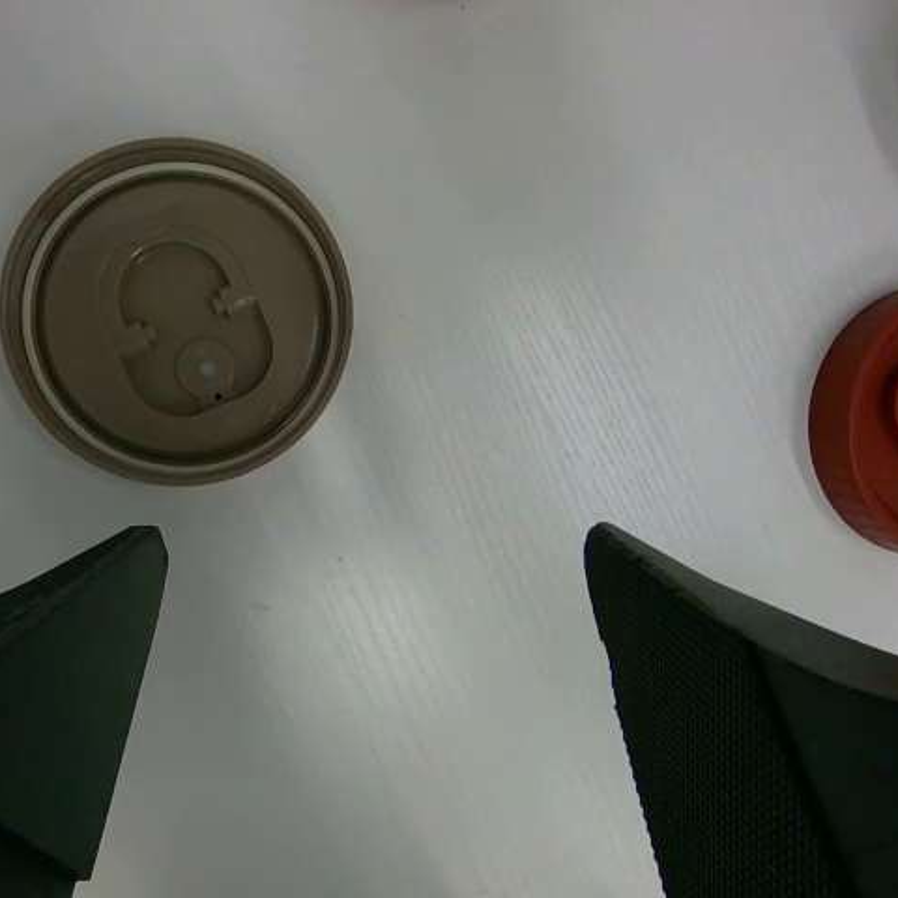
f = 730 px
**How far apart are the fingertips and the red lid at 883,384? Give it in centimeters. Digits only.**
25.7

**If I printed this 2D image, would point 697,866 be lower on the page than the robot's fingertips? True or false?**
True.

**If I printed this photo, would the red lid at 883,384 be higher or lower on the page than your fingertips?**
Higher.

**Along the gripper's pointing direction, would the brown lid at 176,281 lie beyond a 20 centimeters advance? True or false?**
False.

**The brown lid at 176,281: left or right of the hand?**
left

